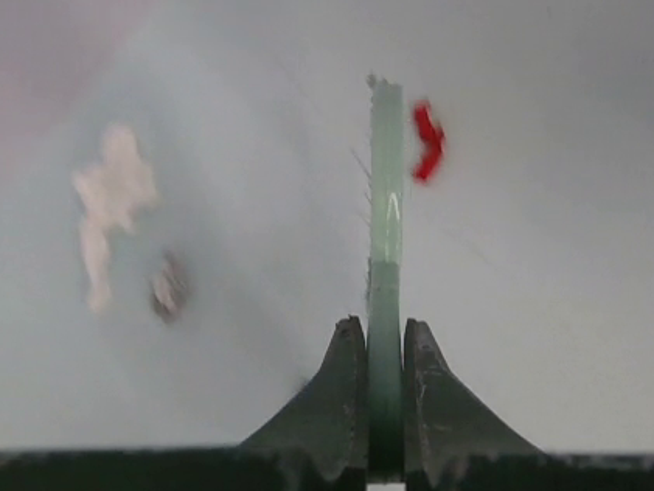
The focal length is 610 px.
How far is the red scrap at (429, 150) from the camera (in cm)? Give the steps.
Real size ≈ 5.2 cm
Edge pixels: (429, 104), (429, 179)
Size in pixels = 179 − 104 = 75 px
Depth = focal length × real size / size in pixels = 610 × 5.2 / 75 = 42.3 cm
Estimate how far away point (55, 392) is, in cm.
51.2
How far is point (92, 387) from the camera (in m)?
0.502
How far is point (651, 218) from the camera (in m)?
0.387
